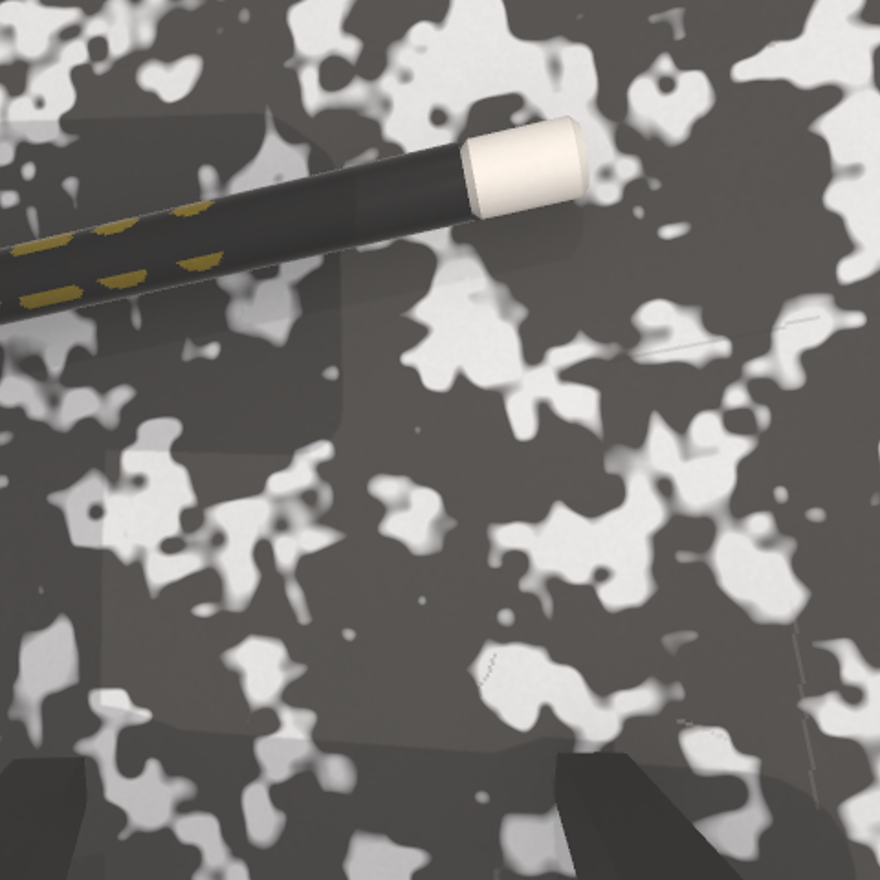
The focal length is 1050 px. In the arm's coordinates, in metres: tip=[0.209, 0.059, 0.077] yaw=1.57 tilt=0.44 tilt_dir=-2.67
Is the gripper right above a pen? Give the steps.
Pen: at (118, 259)
Going straight down, the gripper lands at: (334, 760)
Error right in the image ≈ -0.024 m
Error up in the image ≈ 0.060 m
Image right, in the arm's axes = (cos(yaw), sin(yaw)) = (cos(1.57), sin(1.57)) = (0.001, 1.000)
Image up, in the arm's axes = (-sin(yaw), cos(yaw)) = (-1.000, 0.001)
Move = error right × image right + error up × image up = -0.024 × (0.001, 1.000) + 0.060 × (-1.000, 0.001) = (-0.060, -0.024) m
Goal = tip + move = (0.209, 0.059) + (-0.060, -0.024) = (0.149, 0.035) m
Length of the move = √((-0.060)² + (-0.024)²) = 0.065 m
Lined up (within 0.02 m)? 0.065 ≥ 0.02, so no
